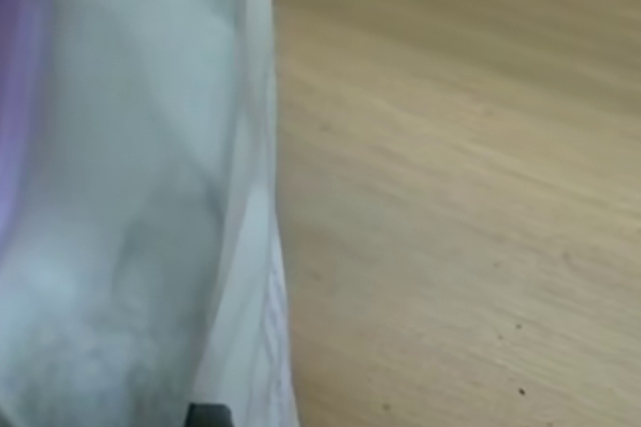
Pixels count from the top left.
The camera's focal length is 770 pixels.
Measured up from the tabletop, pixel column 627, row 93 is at 0.000 meters.
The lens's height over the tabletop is 0.158 meters.
